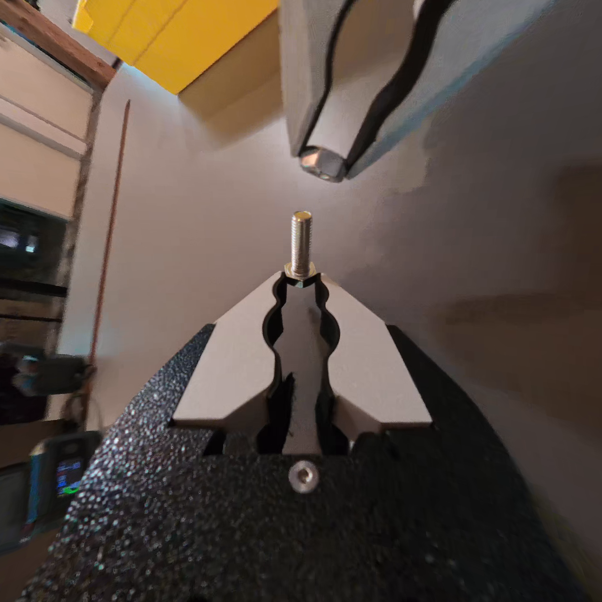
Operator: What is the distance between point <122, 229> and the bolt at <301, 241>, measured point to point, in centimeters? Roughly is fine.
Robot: approx. 36 centimeters
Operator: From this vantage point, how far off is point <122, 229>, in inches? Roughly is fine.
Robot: approx. 14 inches
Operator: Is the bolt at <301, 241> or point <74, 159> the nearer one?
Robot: the bolt at <301, 241>
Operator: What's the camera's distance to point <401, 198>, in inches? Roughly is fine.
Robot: approx. 5 inches
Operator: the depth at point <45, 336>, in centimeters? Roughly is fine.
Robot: approx. 287 centimeters
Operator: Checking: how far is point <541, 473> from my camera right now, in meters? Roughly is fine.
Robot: approx. 0.09 meters
